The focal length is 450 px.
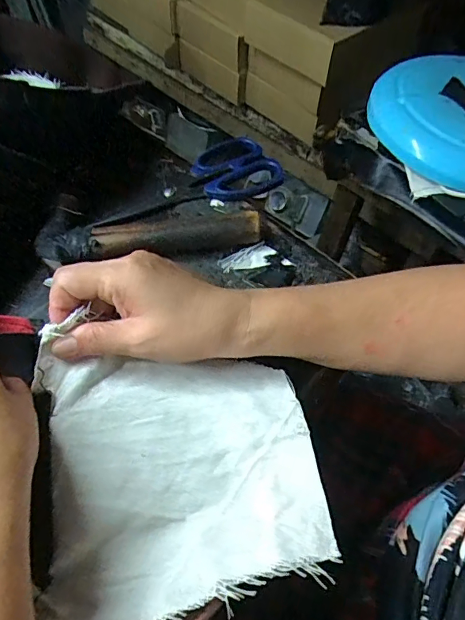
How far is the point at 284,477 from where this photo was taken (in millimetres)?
267

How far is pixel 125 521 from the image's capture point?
243mm

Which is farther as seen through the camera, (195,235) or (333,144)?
(333,144)

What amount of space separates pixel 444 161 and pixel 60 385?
1.801 ft

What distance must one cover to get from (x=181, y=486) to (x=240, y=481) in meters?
0.035

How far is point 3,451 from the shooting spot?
191 mm

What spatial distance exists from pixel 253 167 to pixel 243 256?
0.388 feet

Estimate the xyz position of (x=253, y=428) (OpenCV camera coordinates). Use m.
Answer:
(0.013, 0.073, 0.278)

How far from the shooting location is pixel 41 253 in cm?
35.8

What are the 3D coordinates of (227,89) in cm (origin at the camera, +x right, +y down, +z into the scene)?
(-1.1, -50.6, 103.6)

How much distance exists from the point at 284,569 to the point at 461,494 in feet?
0.563

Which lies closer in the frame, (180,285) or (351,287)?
(180,285)

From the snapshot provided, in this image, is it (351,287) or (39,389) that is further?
(351,287)

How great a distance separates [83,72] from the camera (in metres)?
0.521

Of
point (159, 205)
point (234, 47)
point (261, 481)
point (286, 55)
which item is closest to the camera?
point (261, 481)

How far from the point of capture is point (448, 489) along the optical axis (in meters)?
0.334

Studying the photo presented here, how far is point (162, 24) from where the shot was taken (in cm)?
108.2

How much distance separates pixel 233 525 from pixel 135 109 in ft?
4.408

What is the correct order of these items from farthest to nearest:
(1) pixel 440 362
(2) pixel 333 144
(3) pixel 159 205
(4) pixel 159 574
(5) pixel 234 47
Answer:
1. (5) pixel 234 47
2. (2) pixel 333 144
3. (3) pixel 159 205
4. (1) pixel 440 362
5. (4) pixel 159 574

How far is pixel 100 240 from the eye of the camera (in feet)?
1.200

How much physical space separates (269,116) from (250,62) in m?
0.114

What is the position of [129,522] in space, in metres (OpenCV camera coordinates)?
(-0.056, 0.115, 0.243)

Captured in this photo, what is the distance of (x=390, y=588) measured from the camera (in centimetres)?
30.0
